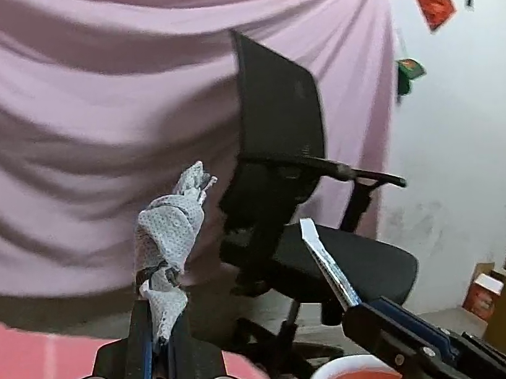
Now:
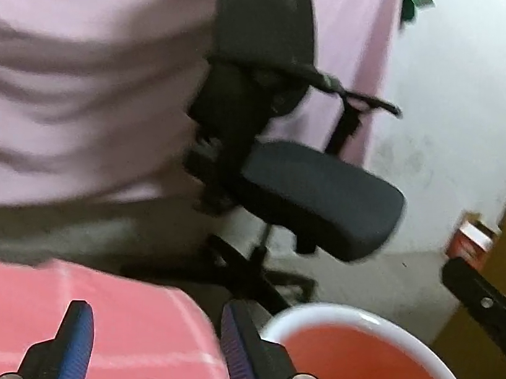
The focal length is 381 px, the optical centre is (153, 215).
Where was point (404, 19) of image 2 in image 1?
[400, 93]
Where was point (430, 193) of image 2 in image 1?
[442, 253]
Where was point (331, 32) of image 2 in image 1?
[337, 117]
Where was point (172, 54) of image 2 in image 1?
[198, 153]
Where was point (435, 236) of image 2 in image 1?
[452, 293]
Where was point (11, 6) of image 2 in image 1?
[52, 110]
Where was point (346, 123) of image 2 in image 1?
[357, 200]
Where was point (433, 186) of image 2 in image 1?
[444, 246]
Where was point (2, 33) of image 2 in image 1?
[45, 135]
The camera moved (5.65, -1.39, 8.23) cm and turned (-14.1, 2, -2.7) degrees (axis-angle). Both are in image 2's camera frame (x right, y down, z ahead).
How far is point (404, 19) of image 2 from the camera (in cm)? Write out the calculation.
Same point in image 1: (400, 93)
Lens distortion: too large to triangulate
Estimated depth: about 100.1 cm
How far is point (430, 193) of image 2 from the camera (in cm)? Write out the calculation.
Same point in image 1: (442, 253)
Lens distortion: too large to triangulate
Estimated depth: about 152.7 cm
